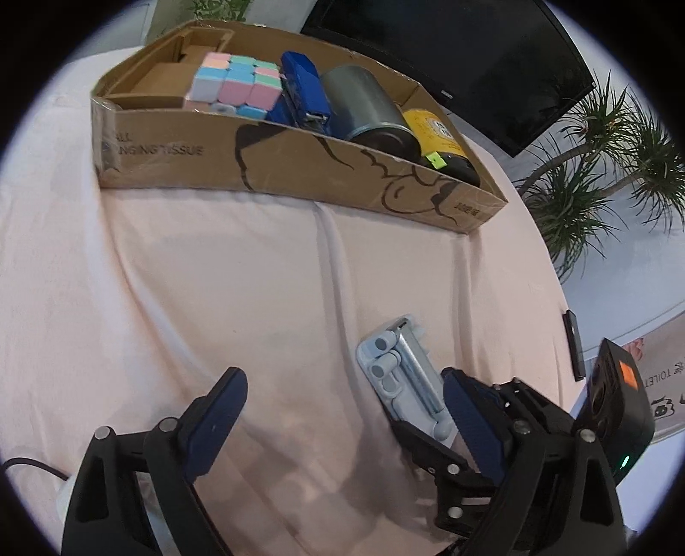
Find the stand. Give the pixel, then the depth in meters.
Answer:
(403, 377), 0.186 meters

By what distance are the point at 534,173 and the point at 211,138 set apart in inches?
62.08

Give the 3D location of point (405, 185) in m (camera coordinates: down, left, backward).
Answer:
(-0.100, -0.060, -0.227)

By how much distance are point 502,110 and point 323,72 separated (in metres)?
0.864

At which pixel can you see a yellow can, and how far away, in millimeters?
(441, 137), 236 millimeters

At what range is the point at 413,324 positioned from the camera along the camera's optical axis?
212mm

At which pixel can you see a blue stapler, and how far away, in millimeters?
[303, 94], 174 millimeters

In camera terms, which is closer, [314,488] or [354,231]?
[314,488]

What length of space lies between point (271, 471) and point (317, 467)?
0.030 meters

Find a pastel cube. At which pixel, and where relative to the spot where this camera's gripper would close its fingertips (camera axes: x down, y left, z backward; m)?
[235, 81], offset (-0.165, 0.065, 0.016)

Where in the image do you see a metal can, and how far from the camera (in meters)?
(368, 111), 0.198 meters

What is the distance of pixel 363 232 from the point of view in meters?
0.240

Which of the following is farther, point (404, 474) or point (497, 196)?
point (497, 196)

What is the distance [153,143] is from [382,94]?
0.229 meters

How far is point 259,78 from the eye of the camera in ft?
0.411

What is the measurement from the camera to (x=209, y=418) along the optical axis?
7.7cm

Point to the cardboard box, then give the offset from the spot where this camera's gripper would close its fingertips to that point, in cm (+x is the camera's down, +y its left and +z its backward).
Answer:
(299, 158), offset (-13.5, 3.1, -4.8)

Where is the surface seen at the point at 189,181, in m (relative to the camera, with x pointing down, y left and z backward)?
(-0.087, 0.119, -0.169)

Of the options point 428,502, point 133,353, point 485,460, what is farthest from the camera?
point 428,502

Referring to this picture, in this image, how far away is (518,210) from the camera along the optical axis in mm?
571

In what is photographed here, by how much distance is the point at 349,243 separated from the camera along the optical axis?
0.226 meters

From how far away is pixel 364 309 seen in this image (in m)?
0.207

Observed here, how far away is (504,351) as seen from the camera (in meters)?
0.284
